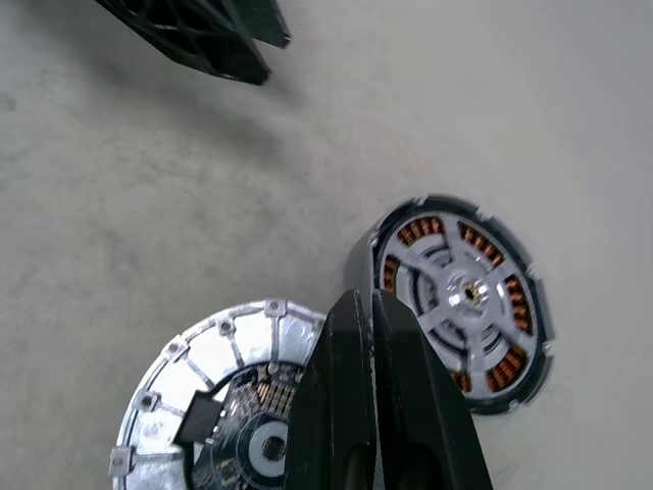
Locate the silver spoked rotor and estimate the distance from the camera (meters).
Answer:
(460, 297), 0.152 meters

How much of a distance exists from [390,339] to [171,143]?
0.135 m

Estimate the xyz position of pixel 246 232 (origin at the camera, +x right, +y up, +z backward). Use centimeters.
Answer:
(-3.2, 0.5, -16.6)

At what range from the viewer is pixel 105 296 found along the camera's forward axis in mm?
135

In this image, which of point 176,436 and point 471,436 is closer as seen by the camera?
point 471,436

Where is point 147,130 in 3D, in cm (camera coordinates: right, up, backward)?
(-7.4, 4.7, -16.8)

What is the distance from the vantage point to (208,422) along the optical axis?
0.106 meters

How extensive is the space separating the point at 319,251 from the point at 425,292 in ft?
0.165

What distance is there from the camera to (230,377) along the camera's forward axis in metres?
0.111

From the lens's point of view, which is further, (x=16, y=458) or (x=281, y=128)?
(x=281, y=128)

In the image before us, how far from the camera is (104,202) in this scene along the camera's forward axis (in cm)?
14.9

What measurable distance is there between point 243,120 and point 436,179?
109mm

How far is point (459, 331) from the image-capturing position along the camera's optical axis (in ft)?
0.483

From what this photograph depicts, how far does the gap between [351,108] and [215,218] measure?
107 millimetres

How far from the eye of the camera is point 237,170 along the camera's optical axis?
17.7cm

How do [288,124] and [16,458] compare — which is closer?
[16,458]

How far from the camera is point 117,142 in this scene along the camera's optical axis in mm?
161

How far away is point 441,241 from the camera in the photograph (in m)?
0.160
